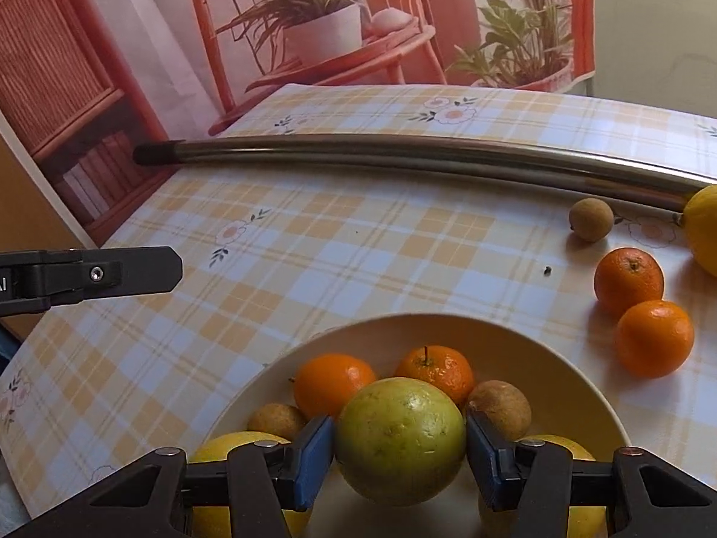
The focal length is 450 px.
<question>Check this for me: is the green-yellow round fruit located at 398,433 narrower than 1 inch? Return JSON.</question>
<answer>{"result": false}</answer>
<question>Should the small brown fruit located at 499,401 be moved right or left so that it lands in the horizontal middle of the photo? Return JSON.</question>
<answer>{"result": "left"}</answer>
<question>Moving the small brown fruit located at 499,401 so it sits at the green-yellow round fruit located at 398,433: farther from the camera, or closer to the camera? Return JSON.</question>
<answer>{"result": "closer"}</answer>
